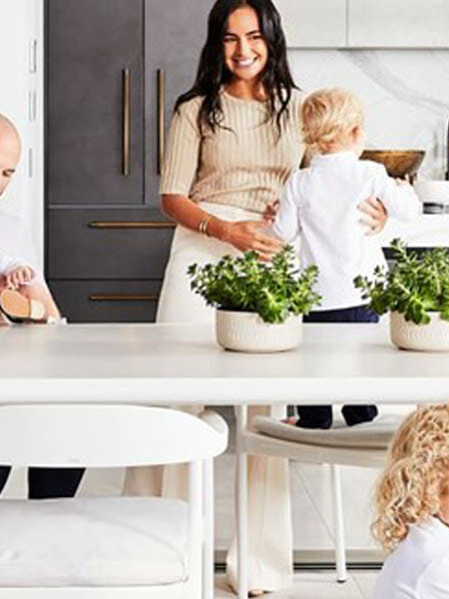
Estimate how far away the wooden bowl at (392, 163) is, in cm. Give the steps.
Edges: (361, 158), (424, 158)
Actual span ≈ 23.2 cm
Apparent span = 424 − 361 = 63 px
Focal length ≈ 1690 px
Distance = focal length × actual span / apparent span = 1690 × 23.2 / 63 = 622.3 cm
